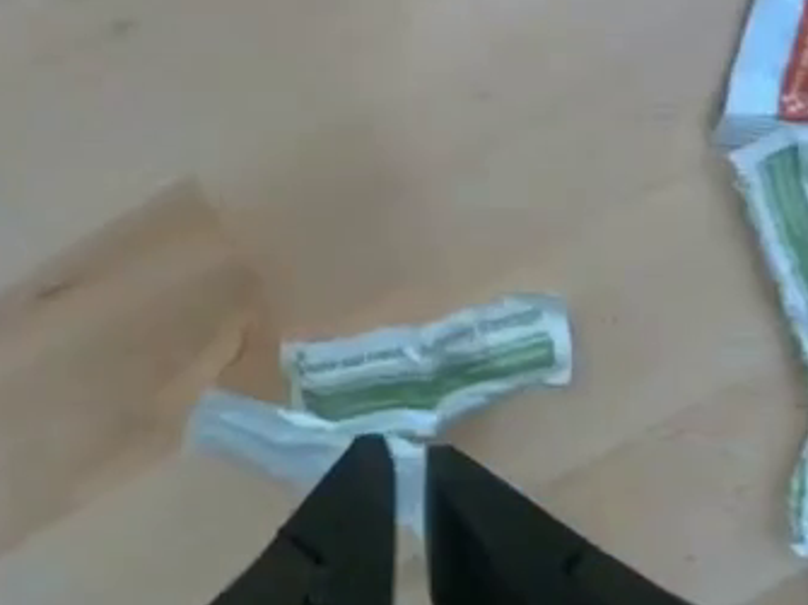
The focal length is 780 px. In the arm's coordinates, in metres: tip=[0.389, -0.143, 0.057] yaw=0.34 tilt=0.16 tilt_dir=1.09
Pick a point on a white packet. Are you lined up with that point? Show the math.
White packet: at (396, 379)
Where the gripper would land: (371, 392)
Gap right in the picture ≈ 0.005 m
Gap up in the picture ≈ 0.002 m
Picture right, in the arm's axes = (cos(yaw), sin(yaw)) = (cos(0.34), sin(0.34)) = (0.943, 0.333)
Picture up, in the arm's axes = (-sin(yaw), cos(yaw)) = (-0.333, 0.943)
Move = gap right × picture right + gap up × picture up = 0.005 × (0.943, 0.333) + 0.002 × (-0.333, 0.943) = (0.004, 0.004) m
Goal = tip + move = (0.389, -0.143) + (0.004, 0.004) = (0.393, -0.139) m
Distance to move = √(0.004² + 0.004²) = 0.006 m
Lined up (within 0.02 m)? 0.006 < 0.02, so yes
